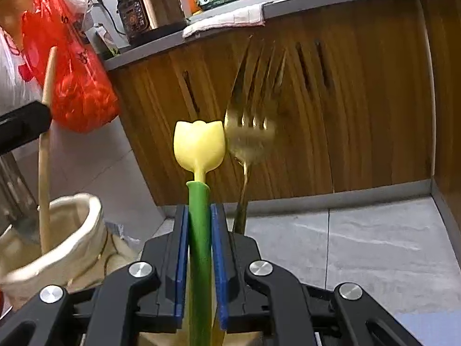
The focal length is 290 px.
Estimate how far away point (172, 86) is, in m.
1.042
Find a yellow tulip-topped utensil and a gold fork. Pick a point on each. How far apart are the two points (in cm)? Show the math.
Yellow tulip-topped utensil: at (199, 143), depth ~ 14.1 cm
Gold fork: at (251, 115), depth ~ 15.8 cm
Gap in the image plane ~ 3.3 cm
Depth gap = 15.8 - 14.1 = 1.7 cm
Total distance = sqrt(gap in the image plane**2 + depth gap**2) = sqrt(3.3**2 + 1.7**2) = 3.7 cm
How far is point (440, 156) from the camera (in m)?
0.704
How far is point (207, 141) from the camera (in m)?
0.142
